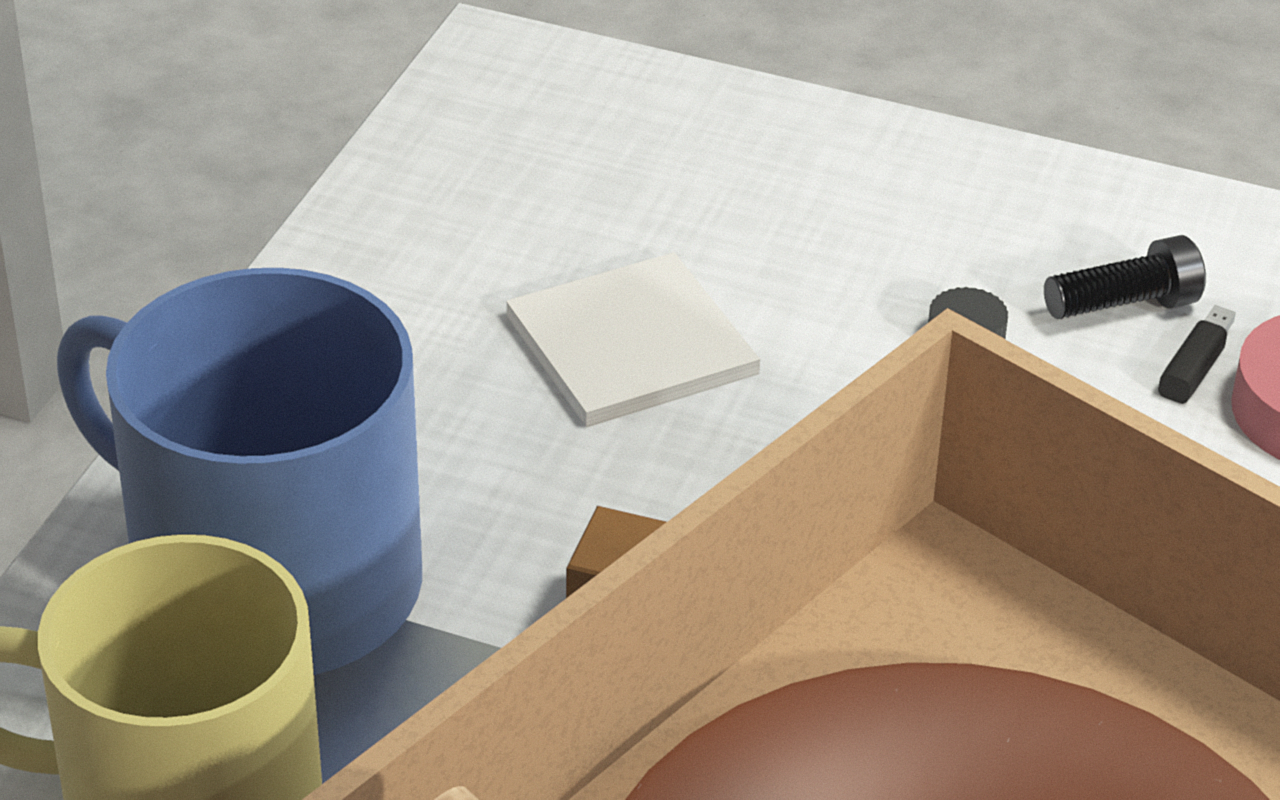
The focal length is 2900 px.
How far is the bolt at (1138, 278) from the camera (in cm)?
102.6
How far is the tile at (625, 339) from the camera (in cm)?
106.0
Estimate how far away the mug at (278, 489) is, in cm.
88.7
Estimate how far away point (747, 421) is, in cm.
98.0
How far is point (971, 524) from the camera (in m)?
0.94
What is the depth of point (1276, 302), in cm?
103.3
